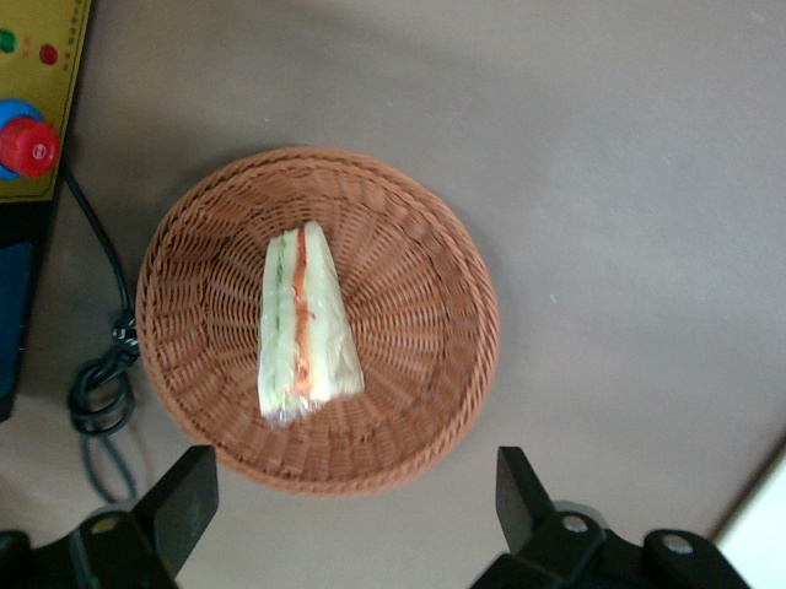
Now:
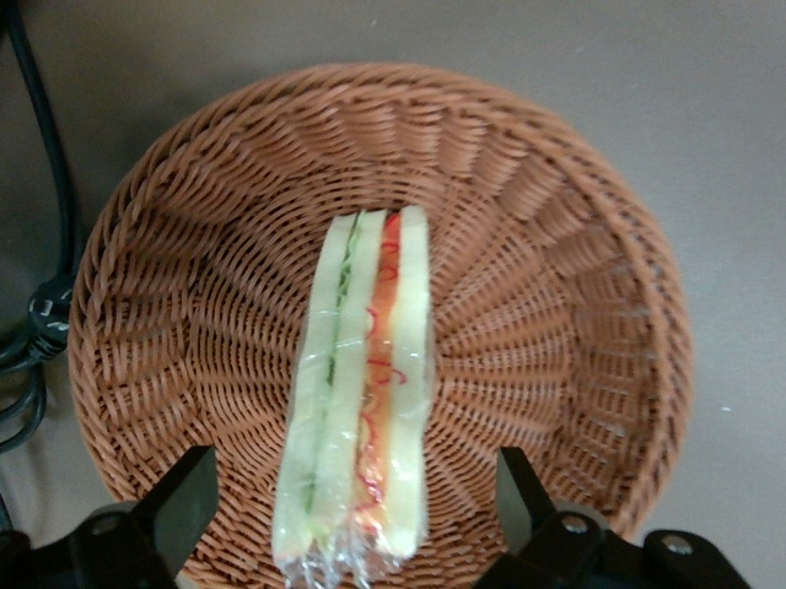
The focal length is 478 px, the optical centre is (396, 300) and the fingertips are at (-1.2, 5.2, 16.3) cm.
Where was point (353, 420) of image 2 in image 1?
[291, 343]
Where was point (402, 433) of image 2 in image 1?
[315, 343]
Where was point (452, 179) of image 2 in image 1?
[334, 199]
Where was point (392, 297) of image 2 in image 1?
[303, 276]
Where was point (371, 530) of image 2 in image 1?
[305, 390]
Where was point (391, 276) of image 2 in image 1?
[303, 265]
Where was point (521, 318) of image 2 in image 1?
[397, 272]
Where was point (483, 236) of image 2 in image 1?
[362, 228]
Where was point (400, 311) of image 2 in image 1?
[309, 282]
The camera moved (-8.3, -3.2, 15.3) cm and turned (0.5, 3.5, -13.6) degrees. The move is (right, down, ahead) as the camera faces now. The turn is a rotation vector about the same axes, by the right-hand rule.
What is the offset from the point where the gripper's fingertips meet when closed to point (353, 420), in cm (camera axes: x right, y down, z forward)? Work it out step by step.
Match in image 1: (291, 343)
Lens distortion: small
With the camera's turn undone = (291, 343) rotated by (-0.5, -3.5, 13.6) degrees = (252, 318)
Parallax in y = 318 - 420 = -102 px
Pixels from centre = 318 - 300 = 18 px
Depth = (focal length · move down - pixels from centre · move ahead) / parallax = (478 · (-3.2) - 18 · 15.3) / (-102) = (-1529.6 - 275.4) / (-102) = -1805 / (-102) = 17.7 cm
Right of the camera = (x - centre x) · depth / focal length = (353 - 396) · 17.7 / 478 = -1.6 cm
Down from the camera = (y - centre y) · depth / focal length = (420 - 300) · 17.7 / 478 = 4.4 cm
Offset = (right, down, depth) - fingertips = (-1.6, 4.4, 17.7) - (-1.2, 5.2, 16.3) = (-0.4, -0.8, 1.4) cm
Would closing now pinch that exact spot? maybe
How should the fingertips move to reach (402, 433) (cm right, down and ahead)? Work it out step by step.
Match in image 1: (315, 343)
Lens distortion: small
With the camera's turn undone = (315, 343) rotated by (-0.5, -3.5, 13.6) degrees = (276, 324)
Parallax in x = 276 - 402 = -126 px
Pixels from centre = 276 - 396 = -120 px
Depth = (focal length · move right - pixels from centre · move ahead) / parallax = (478 · (-8.3) - (-120) · 15.3) / (-126) = (-3967.4 - (-1836)) / (-126) = -2131.4 / (-126) = 16.9 cm
Right of the camera = (x - centre x) · depth / focal length = (402 - 396) · 16.9 / 478 = 0.2 cm
Down from the camera = (y - centre y) · depth / focal length = (433 - 300) · 16.9 / 478 = 4.7 cm
Offset = (right, down, depth) - fingertips = (0.2, 4.7, 16.9) - (-1.2, 5.2, 16.3) = (1.4, -0.5, 0.6) cm
Would closing now pinch that exact spot? maybe
